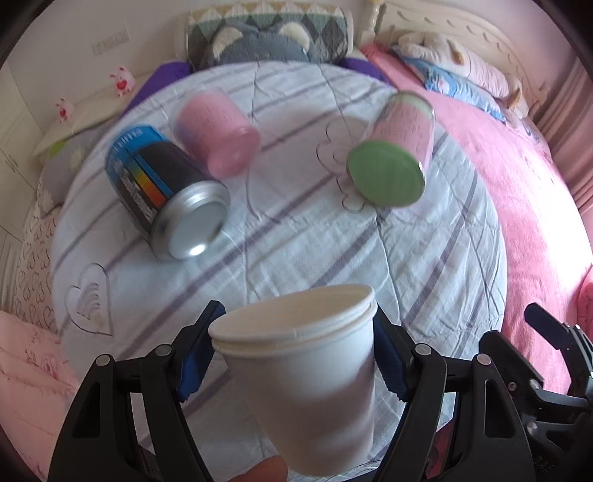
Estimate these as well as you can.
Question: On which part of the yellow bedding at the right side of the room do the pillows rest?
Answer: The bedding at the right is pink rather than yellow, and the pillows rest at its far end, near the headboard.

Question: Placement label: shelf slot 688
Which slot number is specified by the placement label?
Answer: The placement label specifies slot 688.

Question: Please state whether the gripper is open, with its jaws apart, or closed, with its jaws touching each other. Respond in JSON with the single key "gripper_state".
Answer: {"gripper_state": "open"}

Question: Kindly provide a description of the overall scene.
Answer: The photograph shows a bedroom in which a rounded surface covered with a pale quilted cloth holds a can and two pink containers. A gripper in the foreground has a white cup between its jaws. Beds with pink bedding and assorted pillows are visible around the surface.

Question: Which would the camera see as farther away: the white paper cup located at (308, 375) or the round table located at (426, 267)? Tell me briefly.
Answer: Looks like the round table.

